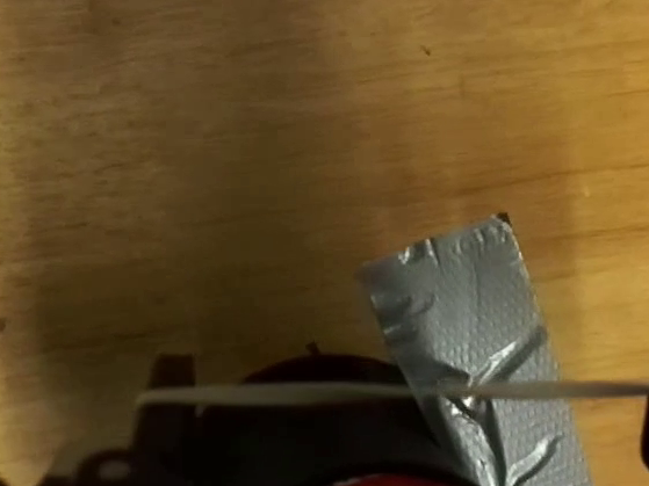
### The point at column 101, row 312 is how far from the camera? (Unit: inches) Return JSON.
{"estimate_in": 9.6}

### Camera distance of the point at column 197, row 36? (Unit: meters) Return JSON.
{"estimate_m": 0.241}

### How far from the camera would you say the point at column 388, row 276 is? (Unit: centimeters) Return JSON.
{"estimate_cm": 25.5}

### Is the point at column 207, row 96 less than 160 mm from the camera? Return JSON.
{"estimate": false}

